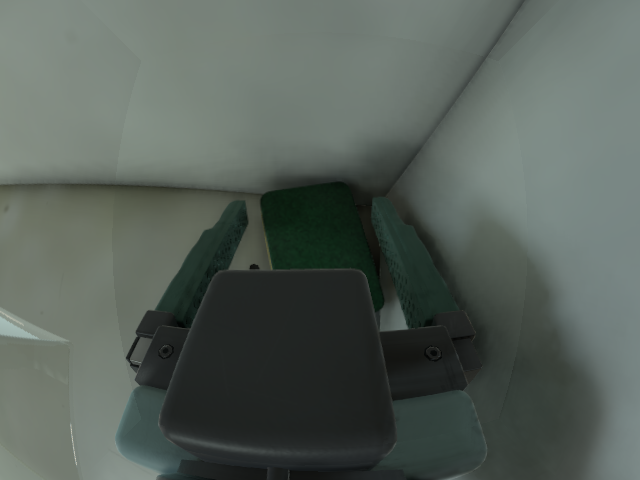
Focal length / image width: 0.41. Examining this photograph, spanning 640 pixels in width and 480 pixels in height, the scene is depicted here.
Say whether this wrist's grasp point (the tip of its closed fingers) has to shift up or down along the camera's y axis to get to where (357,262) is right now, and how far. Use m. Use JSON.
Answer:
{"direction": "down", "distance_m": 0.034}

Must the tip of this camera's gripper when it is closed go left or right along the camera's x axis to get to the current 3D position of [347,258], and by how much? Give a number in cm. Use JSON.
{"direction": "right", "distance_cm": 2.5}

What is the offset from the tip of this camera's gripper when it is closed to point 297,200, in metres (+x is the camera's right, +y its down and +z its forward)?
(-0.008, -0.007, 0.008)

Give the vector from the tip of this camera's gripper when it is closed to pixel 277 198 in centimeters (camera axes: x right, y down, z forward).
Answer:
(-2.1, -0.8, 0.6)

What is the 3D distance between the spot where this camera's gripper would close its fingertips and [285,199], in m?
0.019

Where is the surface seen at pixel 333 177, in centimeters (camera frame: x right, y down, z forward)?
(1.0, -4.5, 18.5)

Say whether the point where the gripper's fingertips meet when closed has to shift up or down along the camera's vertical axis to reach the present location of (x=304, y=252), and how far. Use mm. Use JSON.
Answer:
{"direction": "down", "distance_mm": 27}

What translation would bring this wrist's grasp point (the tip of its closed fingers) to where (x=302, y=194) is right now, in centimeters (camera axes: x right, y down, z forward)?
(-0.5, -1.2, 1.0)

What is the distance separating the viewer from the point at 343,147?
15.4cm

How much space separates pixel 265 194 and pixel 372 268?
0.086 m

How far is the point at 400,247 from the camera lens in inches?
4.50

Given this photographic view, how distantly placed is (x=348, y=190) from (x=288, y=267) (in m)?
0.070

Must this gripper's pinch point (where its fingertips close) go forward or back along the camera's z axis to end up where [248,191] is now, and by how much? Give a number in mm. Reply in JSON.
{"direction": "forward", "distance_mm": 41}

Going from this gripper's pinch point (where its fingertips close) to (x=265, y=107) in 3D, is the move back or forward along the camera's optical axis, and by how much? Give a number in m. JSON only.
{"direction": "back", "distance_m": 0.043}

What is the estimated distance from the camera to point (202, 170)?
0.588 ft

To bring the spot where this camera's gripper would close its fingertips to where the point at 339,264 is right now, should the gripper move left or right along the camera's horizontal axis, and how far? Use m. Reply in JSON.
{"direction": "right", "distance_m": 0.019}

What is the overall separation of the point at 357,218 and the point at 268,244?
62 millimetres

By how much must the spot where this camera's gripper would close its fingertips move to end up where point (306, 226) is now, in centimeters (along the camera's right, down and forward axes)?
(-0.2, 1.1, 0.3)

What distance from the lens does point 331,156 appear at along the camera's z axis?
0.534ft

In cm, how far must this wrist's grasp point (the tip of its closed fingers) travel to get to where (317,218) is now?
1.0
